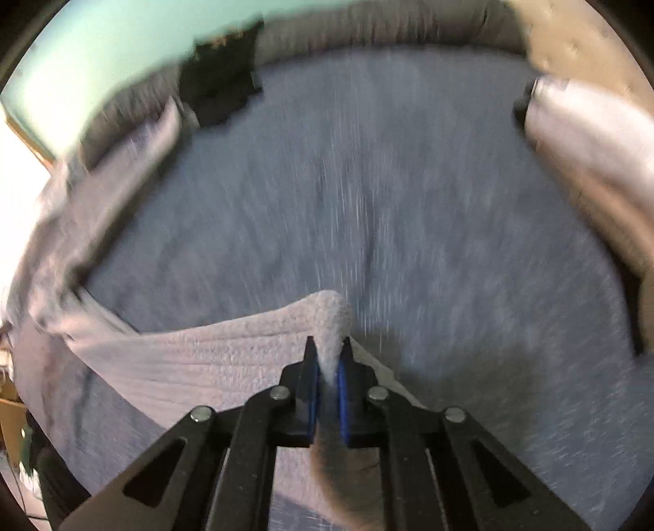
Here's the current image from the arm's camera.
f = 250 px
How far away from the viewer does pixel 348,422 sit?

6.5 centimetres

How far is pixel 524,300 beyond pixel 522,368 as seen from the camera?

2.0 centimetres

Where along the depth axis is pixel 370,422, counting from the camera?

6.4 centimetres

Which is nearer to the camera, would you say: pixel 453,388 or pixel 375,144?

pixel 453,388

